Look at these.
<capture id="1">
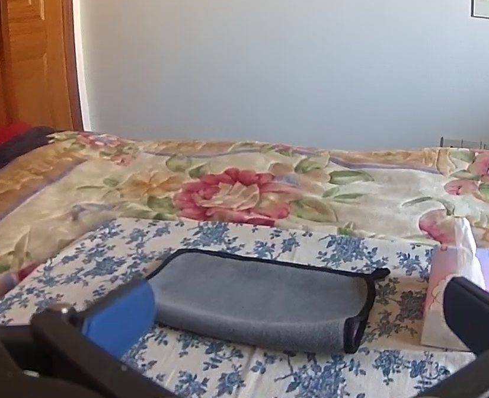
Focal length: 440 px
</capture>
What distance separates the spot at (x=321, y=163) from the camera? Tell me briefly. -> It's roughly 1.035 m from the lens.
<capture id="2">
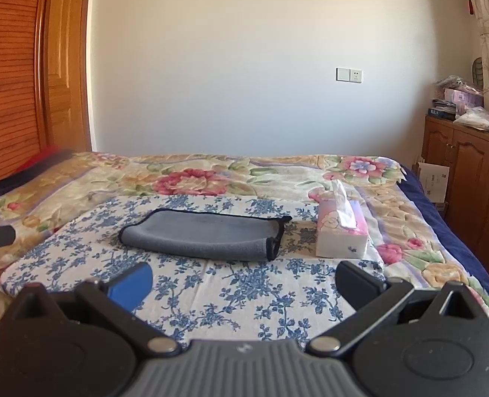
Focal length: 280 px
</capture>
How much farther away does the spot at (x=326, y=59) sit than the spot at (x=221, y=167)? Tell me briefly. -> The spot at (x=326, y=59) sits 0.518 m further back.
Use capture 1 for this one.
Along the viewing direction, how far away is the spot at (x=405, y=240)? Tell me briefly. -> The camera is 0.707 m from the spot at (x=405, y=240).
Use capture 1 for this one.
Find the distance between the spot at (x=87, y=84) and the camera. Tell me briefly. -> Around 2.143 m.
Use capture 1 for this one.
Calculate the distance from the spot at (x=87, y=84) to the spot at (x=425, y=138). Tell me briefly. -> ~1.675 m
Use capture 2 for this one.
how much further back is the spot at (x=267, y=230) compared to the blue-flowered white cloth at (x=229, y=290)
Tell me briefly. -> Around 0.156 m, I think.
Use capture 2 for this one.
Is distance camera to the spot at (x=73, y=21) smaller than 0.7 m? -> no
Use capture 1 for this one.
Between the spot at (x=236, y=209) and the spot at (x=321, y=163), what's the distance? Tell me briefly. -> About 0.273 m, straight-line.
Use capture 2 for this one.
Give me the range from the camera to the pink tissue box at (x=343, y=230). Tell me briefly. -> I'd estimate 0.446 m.
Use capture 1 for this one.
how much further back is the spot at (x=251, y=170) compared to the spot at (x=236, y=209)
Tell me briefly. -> The gap is 0.152 m.
